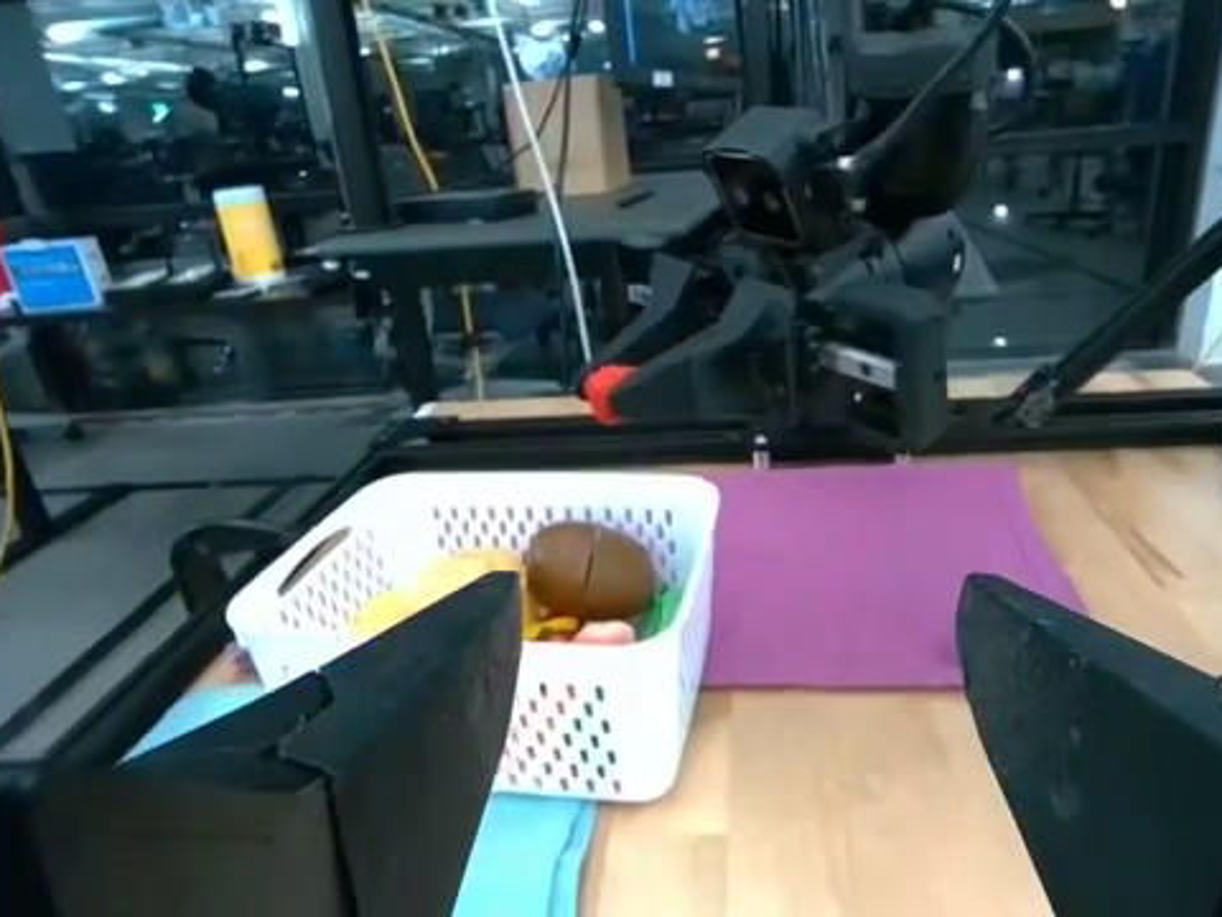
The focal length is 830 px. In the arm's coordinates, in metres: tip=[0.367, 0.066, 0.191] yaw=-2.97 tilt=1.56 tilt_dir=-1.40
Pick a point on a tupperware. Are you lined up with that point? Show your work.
Tupperware: pixel (589, 727)
Where the gripper would land if it went straight down: below the image
Offset right in the image ≈ -0.053 m
Offset up in the image ≈ 0.162 m
Image right, in the arm's axes = (cos(yaw), sin(yaw)) = (cos(-2.97), sin(-2.97)) = (-0.985, -0.171)
Image up, in the arm's axes = (-sin(yaw), cos(yaw)) = (0.171, -0.985)
Move = offset right × image right + offset up × image up = -0.053 × (-0.985, -0.171) + 0.162 × (0.171, -0.985) = (0.080, -0.151) m
Target = tip + move = (0.367, 0.066) + (0.080, -0.151) = (0.447, -0.085) m
Distance to move = √(0.080² + (-0.151)²) = 0.171 m
Lined up (within 0.02 m)? 0.171 ≥ 0.02, so no
